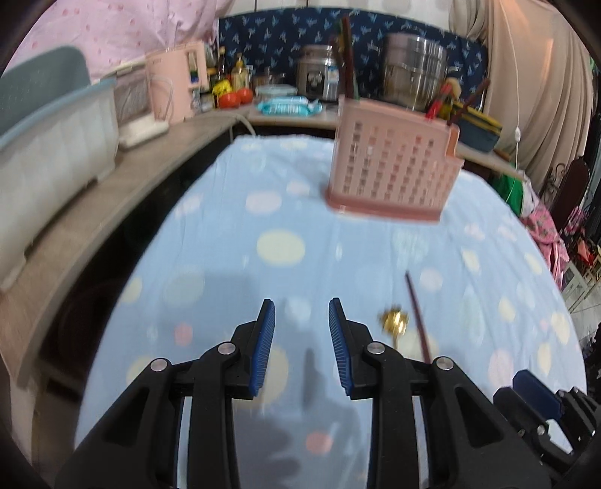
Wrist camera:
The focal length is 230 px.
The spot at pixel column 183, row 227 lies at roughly 10.7 inches from the camera.
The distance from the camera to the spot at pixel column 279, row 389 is 5.9 inches.
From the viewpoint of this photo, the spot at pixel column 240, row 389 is 2.5 inches away.
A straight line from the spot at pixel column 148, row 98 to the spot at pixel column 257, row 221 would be 21.7 inches long.
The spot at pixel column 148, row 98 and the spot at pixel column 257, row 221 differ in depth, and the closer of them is the spot at pixel column 257, row 221.
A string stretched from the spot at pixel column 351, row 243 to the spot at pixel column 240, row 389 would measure 8.8 inches.
